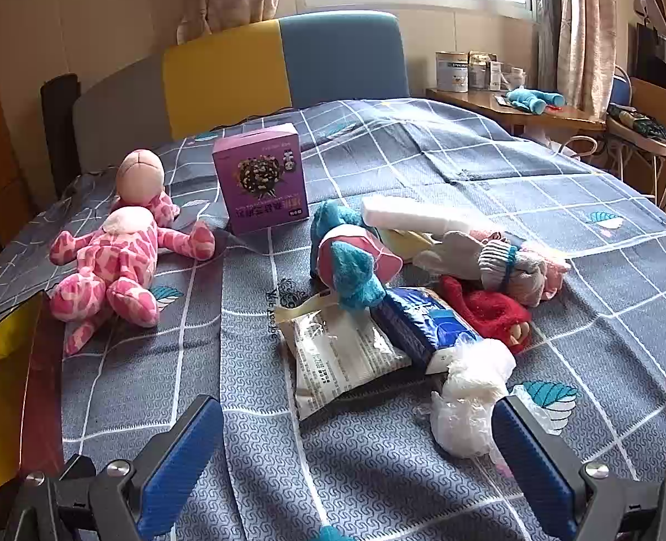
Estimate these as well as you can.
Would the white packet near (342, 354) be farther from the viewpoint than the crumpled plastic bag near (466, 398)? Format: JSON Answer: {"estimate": true}
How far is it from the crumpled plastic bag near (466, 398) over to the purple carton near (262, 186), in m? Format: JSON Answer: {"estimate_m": 0.325}
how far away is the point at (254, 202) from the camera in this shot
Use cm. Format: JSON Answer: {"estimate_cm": 40.5}
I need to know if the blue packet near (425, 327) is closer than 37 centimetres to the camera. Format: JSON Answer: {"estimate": true}
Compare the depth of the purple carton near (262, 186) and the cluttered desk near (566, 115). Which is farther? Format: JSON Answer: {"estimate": "cluttered desk"}
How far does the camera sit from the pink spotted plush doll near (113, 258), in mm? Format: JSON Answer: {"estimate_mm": 298}
